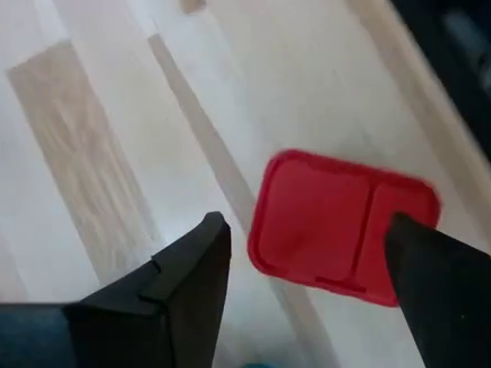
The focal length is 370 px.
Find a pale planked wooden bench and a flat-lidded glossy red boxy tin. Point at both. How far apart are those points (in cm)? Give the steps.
Pale planked wooden bench: pixel (77, 95), depth: about 23.3 cm
Flat-lidded glossy red boxy tin: pixel (343, 224), depth: about 13.3 cm
Offset across the image: about 16.5 cm
Depth offset = 23.3 - 13.3 = 10.0 cm
Total distance = sqrt(offset across the image^2 + depth offset^2) = sqrt(16.5^2 + 10.0^2) = 19.3 cm
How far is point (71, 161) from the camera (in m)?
0.23
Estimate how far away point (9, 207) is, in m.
0.23
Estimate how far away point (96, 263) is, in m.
0.22
